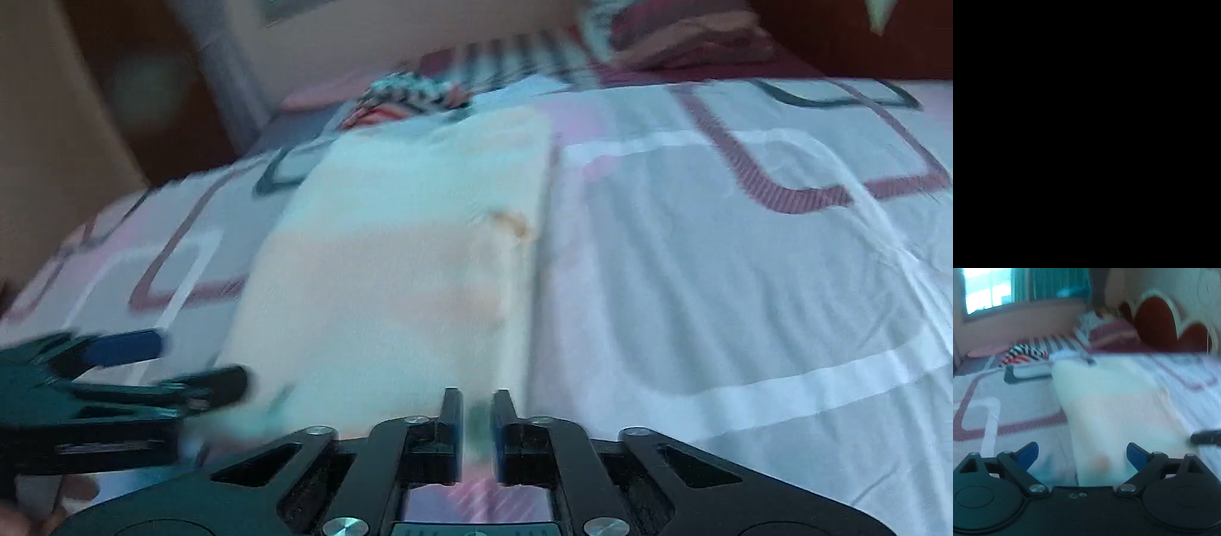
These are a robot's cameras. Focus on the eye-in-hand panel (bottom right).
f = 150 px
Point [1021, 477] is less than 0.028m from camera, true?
No

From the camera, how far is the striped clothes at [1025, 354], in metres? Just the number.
0.789

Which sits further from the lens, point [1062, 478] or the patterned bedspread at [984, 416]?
patterned bedspread at [984, 416]

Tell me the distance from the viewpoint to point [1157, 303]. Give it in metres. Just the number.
1.124

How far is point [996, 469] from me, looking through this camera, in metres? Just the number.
0.083

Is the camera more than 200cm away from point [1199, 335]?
No

